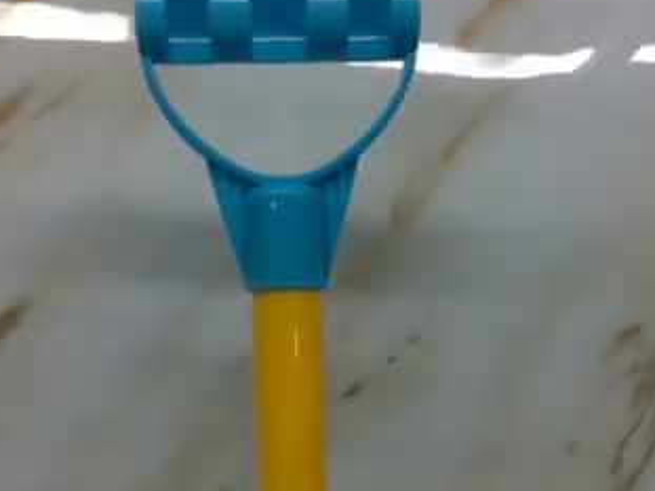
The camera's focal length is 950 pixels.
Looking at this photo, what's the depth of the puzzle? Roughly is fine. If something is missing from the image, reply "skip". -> skip
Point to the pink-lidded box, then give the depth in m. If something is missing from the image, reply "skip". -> skip
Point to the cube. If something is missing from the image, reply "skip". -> skip
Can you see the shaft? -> yep
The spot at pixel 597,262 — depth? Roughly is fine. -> 0.33 metres
